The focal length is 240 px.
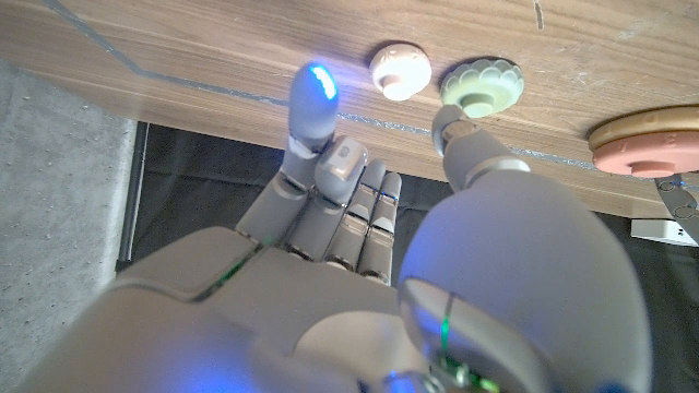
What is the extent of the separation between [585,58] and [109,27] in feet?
1.293

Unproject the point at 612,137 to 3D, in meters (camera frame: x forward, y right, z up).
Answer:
(0.230, 0.245, 0.060)

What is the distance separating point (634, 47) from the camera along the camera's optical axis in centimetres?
15.4

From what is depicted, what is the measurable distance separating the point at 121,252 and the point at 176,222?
0.134 m

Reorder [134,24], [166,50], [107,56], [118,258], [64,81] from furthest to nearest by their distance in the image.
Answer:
[118,258], [64,81], [107,56], [166,50], [134,24]

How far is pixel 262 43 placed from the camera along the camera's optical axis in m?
0.208

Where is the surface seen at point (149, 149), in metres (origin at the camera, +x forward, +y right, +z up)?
(0.570, -0.481, 0.122)

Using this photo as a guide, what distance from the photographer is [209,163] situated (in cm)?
58.1

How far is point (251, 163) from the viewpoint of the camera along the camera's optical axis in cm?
58.5

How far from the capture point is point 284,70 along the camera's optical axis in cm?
24.4

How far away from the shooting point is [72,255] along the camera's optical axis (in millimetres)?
478

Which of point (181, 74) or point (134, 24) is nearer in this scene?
point (134, 24)

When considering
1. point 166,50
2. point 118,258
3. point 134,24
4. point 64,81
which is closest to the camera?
point 134,24

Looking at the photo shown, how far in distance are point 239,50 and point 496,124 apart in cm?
28.1

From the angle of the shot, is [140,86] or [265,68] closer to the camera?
[265,68]

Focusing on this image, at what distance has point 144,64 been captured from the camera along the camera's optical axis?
10.98 inches

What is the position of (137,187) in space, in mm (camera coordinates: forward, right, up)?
(569, -508, 38)

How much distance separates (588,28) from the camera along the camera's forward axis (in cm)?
14.8

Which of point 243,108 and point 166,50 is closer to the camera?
point 166,50

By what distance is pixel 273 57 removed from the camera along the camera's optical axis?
0.740ft

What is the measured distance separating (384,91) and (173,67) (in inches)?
9.72

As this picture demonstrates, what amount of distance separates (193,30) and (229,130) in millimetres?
290
